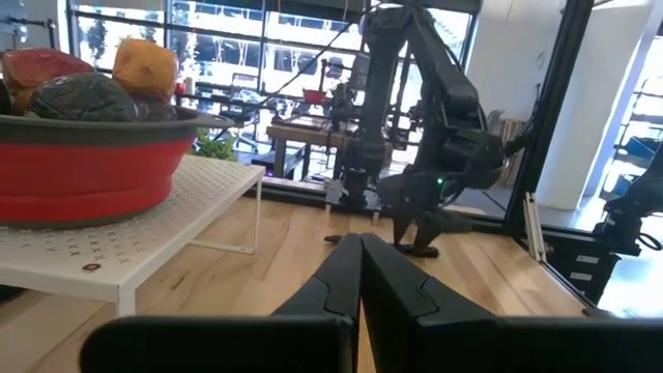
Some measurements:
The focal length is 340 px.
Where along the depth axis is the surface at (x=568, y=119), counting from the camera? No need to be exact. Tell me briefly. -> 3.6 meters.
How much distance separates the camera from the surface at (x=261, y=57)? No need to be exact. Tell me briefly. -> About 4.4 meters.
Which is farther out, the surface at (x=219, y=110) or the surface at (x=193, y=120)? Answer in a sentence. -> The surface at (x=219, y=110) is further.
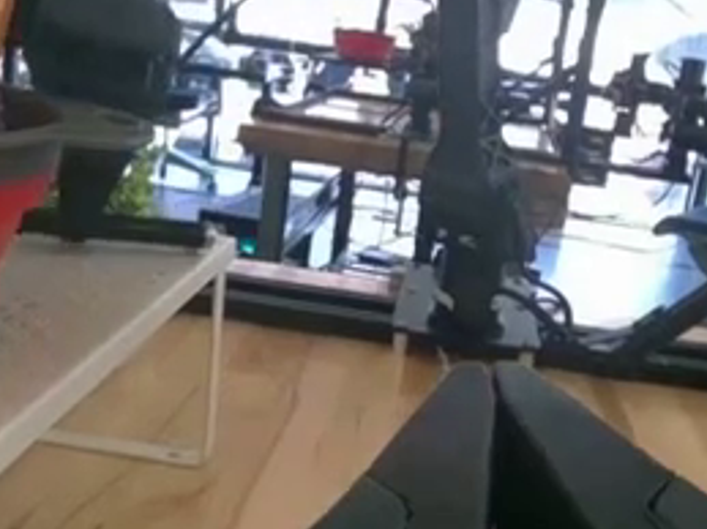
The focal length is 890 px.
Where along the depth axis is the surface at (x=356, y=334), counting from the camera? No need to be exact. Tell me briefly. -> 0.8 meters.
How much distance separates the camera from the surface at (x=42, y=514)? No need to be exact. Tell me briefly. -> About 0.5 meters.
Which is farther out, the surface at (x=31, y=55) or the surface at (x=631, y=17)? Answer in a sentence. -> The surface at (x=631, y=17) is further.
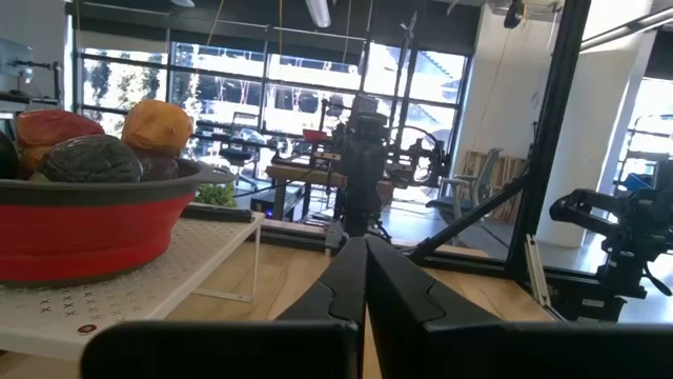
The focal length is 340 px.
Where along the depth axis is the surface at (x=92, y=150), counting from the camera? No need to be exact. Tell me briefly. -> 0.2 meters.
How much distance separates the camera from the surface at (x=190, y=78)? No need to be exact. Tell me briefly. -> About 4.6 meters.
